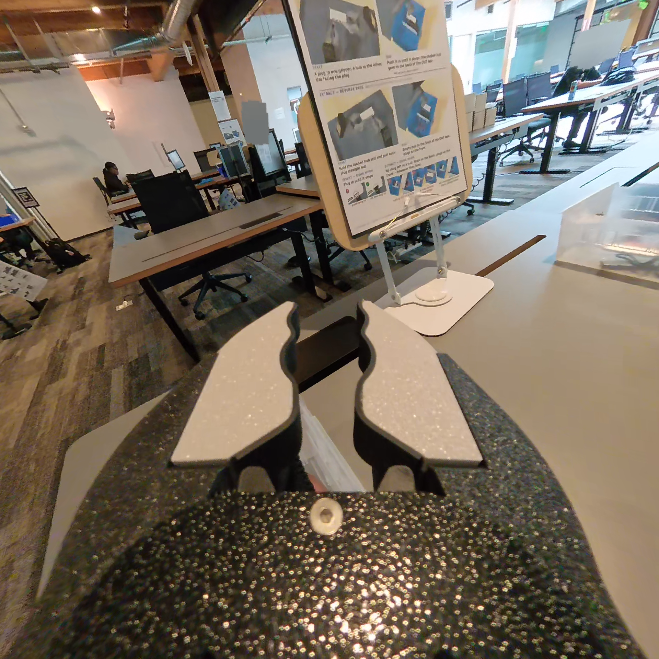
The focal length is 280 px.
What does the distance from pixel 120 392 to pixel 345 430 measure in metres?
1.96

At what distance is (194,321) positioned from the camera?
2310 millimetres

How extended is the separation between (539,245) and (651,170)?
0.70 m

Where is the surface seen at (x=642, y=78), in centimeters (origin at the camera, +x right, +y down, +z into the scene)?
(373.7, -299.2, 329.9)

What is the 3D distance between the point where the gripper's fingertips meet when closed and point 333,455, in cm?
18.8

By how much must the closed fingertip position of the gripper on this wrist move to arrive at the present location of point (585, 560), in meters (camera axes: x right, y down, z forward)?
(0.044, 0.051, -0.096)

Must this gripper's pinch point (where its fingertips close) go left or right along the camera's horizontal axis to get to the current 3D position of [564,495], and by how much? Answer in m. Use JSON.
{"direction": "right", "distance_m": 0.048}

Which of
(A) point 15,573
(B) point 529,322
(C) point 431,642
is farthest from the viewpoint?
(A) point 15,573

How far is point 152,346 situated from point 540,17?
8086 millimetres

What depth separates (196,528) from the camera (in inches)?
1.86

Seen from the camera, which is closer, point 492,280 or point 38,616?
point 38,616

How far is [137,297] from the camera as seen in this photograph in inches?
116.90

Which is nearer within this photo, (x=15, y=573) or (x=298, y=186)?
(x=15, y=573)

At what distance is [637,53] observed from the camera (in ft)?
13.03

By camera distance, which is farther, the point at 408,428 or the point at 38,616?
the point at 408,428

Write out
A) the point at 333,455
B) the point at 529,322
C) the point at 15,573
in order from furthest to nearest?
1. the point at 15,573
2. the point at 529,322
3. the point at 333,455

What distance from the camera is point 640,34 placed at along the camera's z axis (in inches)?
169.84

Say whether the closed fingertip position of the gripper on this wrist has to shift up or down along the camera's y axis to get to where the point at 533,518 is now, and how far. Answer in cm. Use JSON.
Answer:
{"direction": "down", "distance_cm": 4.7}

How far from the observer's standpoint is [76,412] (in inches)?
66.77

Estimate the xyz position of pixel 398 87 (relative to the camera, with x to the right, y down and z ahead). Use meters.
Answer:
(0.110, -0.387, 0.442)

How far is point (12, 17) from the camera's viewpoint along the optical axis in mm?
3895

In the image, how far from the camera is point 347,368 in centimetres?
46.2

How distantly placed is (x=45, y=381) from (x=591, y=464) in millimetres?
2953

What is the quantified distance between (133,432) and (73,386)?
100.50 inches

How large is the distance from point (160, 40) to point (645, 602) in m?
7.47

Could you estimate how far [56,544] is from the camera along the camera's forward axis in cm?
32.6

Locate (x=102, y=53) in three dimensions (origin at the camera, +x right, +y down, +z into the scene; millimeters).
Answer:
(-3646, -4427, 4433)
